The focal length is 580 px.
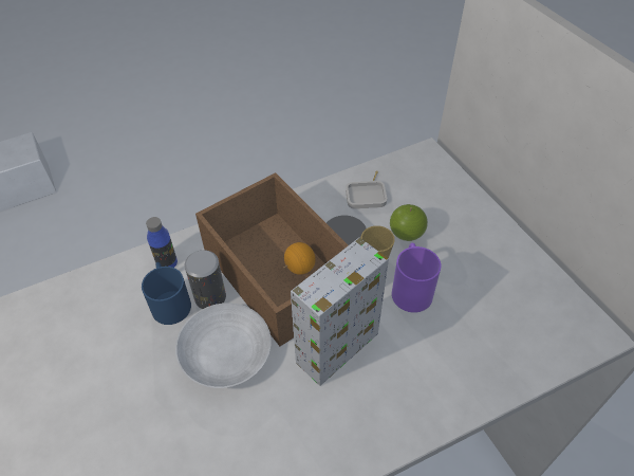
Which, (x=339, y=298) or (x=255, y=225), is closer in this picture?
(x=339, y=298)

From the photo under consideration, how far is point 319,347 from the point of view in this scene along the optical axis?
0.958 m

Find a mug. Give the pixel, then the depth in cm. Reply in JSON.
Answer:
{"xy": [165, 288], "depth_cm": 118.8}

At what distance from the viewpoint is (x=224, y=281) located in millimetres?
1221

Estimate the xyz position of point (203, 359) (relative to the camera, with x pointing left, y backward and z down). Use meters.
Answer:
(0.218, -1.100, 0.232)

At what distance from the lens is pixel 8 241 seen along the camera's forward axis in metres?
2.457

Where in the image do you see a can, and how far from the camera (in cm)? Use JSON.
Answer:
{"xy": [205, 278], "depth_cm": 109.0}

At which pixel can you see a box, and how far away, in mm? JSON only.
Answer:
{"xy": [338, 309], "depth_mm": 924}

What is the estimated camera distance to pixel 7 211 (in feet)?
8.446

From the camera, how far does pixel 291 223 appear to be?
51.20 inches

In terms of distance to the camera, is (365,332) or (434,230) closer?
(365,332)

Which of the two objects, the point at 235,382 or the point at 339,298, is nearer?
the point at 339,298

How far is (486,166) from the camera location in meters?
1.397

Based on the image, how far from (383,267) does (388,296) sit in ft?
0.828

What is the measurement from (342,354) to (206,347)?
267 mm

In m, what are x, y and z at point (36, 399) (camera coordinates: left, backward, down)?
(0.523, -1.051, 0.301)

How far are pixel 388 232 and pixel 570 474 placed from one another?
1163mm

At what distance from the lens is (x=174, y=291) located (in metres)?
1.201

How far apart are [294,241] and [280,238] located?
3.2 centimetres

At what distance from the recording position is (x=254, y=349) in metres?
1.110
